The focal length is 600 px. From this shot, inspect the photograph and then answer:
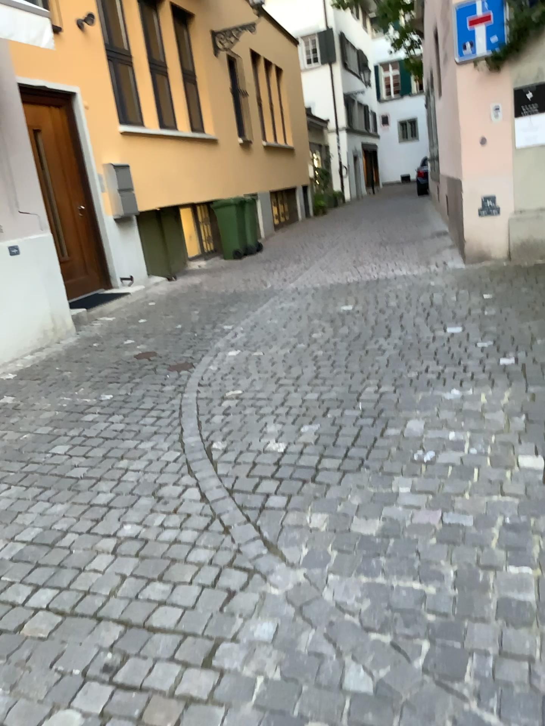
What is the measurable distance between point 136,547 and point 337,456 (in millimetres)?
1023

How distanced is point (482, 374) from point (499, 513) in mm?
1421

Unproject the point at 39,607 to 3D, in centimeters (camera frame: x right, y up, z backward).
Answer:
(-79, -86, -207)

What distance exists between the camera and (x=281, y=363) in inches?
170

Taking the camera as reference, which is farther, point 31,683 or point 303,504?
point 303,504

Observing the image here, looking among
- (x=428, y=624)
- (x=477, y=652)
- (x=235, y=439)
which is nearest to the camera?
(x=477, y=652)

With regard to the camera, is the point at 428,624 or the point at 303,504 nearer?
the point at 428,624

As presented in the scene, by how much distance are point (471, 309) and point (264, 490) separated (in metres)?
2.91

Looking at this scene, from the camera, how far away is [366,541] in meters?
2.22

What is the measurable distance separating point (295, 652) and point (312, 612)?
0.55ft

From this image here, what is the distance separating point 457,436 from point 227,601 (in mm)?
1417

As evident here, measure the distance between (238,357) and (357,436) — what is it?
1720 mm

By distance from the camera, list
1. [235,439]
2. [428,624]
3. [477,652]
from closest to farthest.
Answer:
[477,652], [428,624], [235,439]

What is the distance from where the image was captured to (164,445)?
3262 millimetres

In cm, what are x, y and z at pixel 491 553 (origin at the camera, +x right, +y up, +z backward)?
(75, -68, -206)

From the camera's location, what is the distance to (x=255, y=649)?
5.85 feet

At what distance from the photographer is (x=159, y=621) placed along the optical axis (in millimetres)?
1941

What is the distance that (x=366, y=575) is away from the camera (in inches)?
80.3

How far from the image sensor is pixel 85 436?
11.4 feet

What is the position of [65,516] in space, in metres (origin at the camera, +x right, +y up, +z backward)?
(-0.90, -0.70, -2.64)

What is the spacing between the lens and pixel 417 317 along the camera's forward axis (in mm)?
4902

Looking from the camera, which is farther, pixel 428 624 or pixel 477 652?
pixel 428 624

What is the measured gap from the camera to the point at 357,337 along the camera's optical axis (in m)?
4.64
